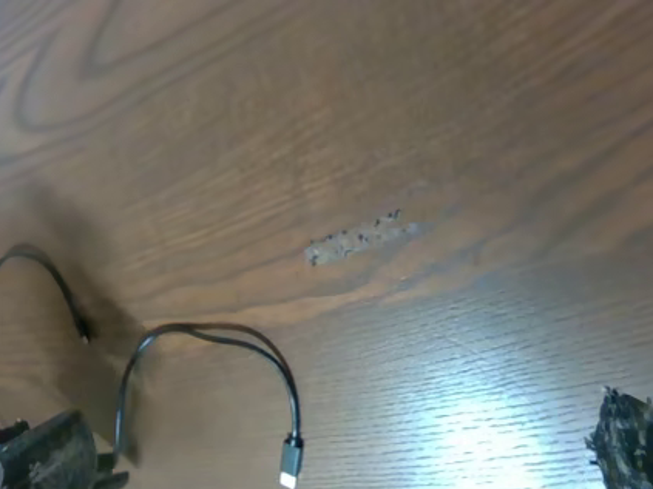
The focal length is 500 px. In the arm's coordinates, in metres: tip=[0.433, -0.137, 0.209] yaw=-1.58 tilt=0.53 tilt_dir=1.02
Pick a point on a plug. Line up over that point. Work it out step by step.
Plug: pixel (287, 460)
Going straight down, the gripper lands at: (501, 281)
Gap right in the image ≈ -0.151 m
Gap up in the image ≈ -0.155 m
Image right, in the arm's axes = (cos(yaw), sin(yaw)) = (cos(-1.58), sin(-1.58)) = (-0.009, -1.000)
Image up, in the arm's axes = (-sin(yaw), cos(yaw)) = (1.000, -0.009)
Move = gap right × image right + gap up × image up = -0.151 × (-0.009, -1.000) + (-0.155) × (1.000, -0.009) = (-0.154, 0.152) m
New position = tip + move = (0.433, -0.137) + (-0.154, 0.152) = (0.279, 0.015) m
Length of the move = √((-0.154)² + 0.152²) = 0.216 m
Lined up before the move (within 0.02 m)? 0.216 ≥ 0.02, so no
